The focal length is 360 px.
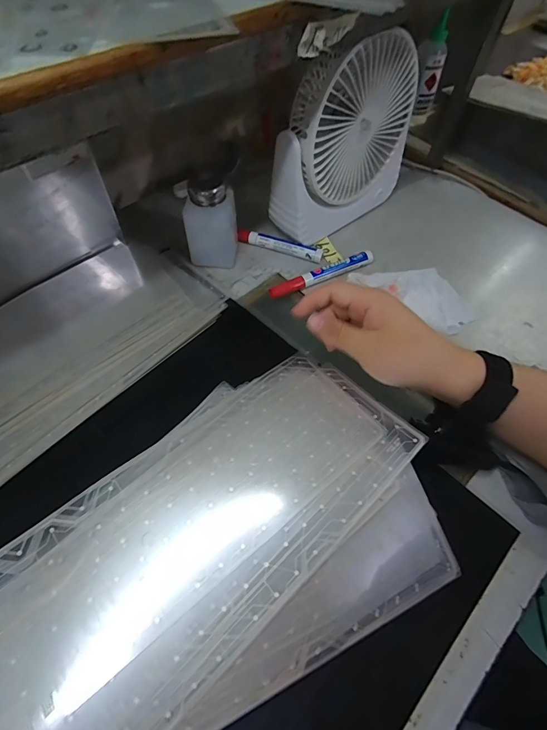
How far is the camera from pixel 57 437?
328 millimetres

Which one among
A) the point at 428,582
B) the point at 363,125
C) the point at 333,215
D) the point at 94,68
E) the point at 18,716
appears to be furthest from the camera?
the point at 333,215

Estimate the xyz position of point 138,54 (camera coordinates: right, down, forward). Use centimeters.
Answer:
(-7.2, -16.5, 19.3)

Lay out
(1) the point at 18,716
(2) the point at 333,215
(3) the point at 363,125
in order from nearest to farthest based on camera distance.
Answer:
1. (1) the point at 18,716
2. (3) the point at 363,125
3. (2) the point at 333,215

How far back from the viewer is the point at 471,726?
35.5 cm

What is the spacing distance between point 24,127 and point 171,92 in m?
0.09

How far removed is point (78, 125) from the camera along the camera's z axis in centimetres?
19.8

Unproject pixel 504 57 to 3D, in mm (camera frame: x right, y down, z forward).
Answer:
(642, -852, 1007)

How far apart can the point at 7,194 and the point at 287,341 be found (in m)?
0.30

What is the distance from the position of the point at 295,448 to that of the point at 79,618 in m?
0.18

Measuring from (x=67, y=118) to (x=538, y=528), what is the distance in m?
0.44

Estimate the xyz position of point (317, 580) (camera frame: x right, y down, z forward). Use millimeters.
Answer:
(31, 152, 256)

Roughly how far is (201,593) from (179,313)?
0.26m

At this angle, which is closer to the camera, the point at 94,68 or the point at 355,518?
the point at 94,68

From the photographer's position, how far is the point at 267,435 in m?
0.30

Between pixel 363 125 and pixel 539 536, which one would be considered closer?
pixel 539 536

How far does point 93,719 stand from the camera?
0.21 m

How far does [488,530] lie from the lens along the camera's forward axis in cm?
30.0

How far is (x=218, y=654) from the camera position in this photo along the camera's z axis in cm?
22.7

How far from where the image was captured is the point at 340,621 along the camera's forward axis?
0.818 ft

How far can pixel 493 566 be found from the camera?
0.29m

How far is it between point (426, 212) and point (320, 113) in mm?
250

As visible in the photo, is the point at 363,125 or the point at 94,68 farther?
the point at 363,125
